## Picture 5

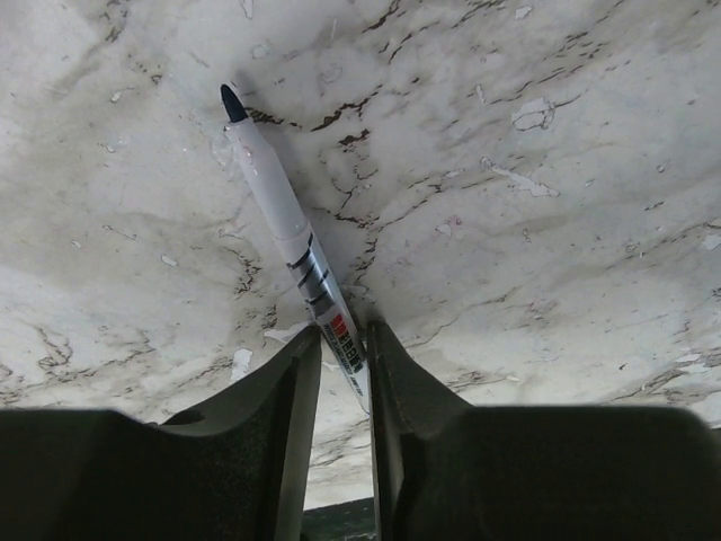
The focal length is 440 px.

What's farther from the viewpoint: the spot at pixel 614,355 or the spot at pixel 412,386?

The spot at pixel 614,355

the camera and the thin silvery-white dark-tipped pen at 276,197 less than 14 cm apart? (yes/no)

Yes

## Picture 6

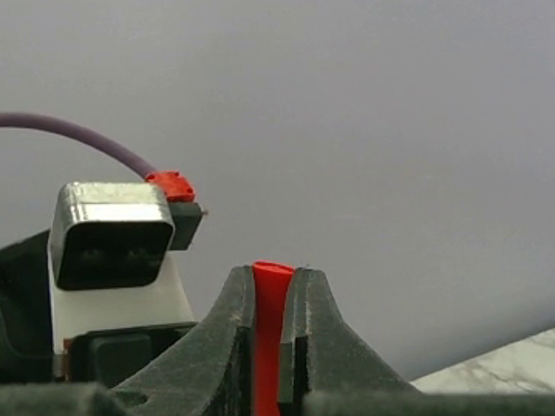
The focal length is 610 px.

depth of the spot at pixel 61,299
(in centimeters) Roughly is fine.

Roughly 25 cm

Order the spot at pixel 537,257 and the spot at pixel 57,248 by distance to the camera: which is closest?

The spot at pixel 57,248

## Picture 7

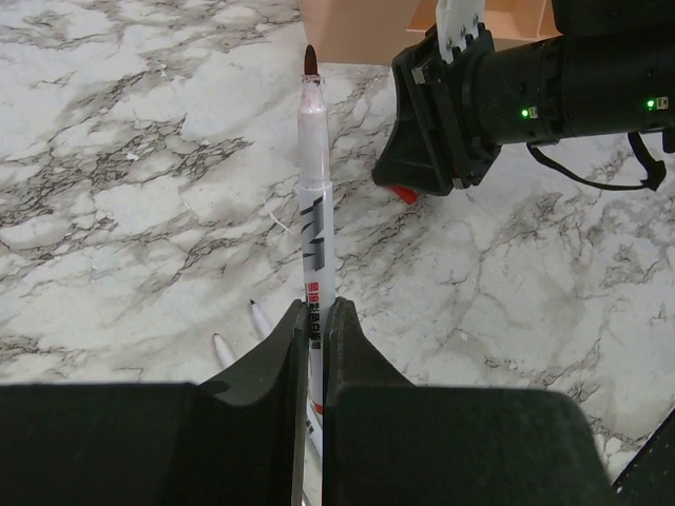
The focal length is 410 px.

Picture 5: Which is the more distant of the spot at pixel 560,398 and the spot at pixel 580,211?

The spot at pixel 560,398

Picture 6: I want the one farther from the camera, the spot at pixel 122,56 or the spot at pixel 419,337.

The spot at pixel 419,337

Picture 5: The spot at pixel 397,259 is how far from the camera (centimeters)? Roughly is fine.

Roughly 12 cm

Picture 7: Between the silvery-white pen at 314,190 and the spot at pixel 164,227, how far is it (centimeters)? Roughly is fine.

Roughly 21 cm

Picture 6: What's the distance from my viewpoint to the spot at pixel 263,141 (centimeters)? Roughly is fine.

Roughly 74 cm

